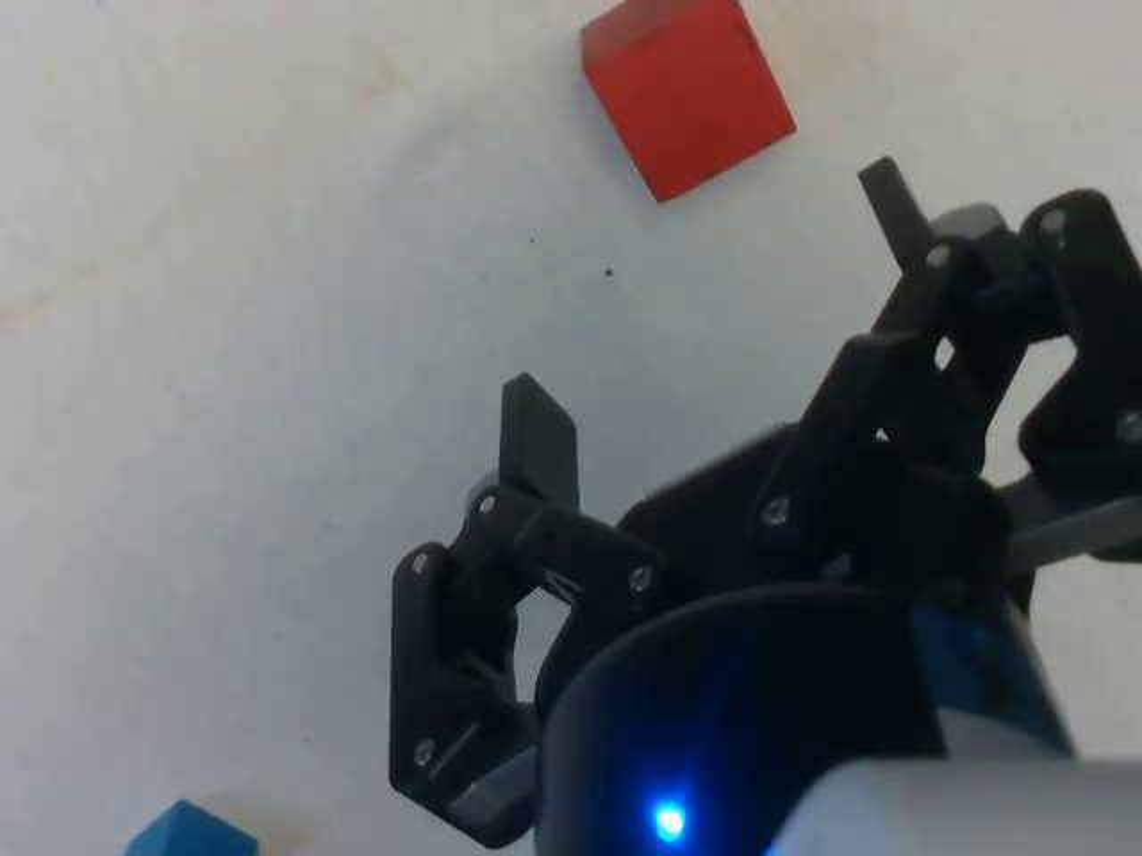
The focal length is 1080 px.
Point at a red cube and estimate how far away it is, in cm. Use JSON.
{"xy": [680, 75], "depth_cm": 32.4}
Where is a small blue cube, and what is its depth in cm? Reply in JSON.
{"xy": [172, 828], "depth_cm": 56.0}
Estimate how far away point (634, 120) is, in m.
0.333
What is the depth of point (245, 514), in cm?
47.4
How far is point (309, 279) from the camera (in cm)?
41.4
